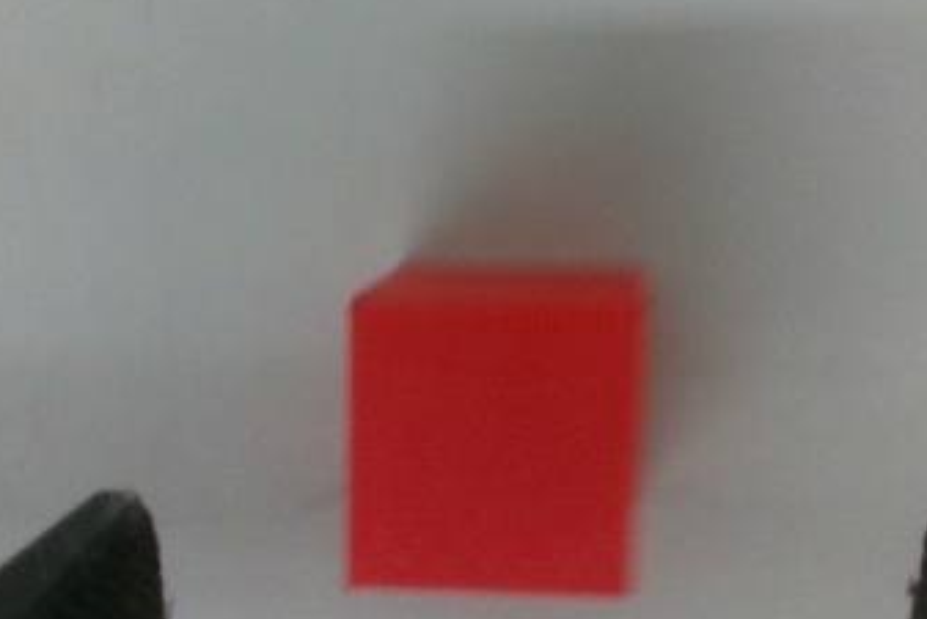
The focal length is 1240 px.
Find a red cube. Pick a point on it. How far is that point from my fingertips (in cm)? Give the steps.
Where the fingertips would meet: pixel (523, 597), depth ≈ 11.9 cm
Red cube: pixel (499, 350), depth ≈ 18.3 cm
Ahead = object depth - fingertip depth = 18.3 - 11.9 = 6.4 cm
Right of the fingertips ≈ 0.0 cm
Down from the fingertips ≈ -1.9 cm
Straight-line distance = √(ahead² + right² + down²) = √(6.4² + 0.0² + (-1.9)²) = 6.7 cm
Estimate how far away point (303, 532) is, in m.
0.257
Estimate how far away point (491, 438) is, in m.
0.184
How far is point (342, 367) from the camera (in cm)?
25.4
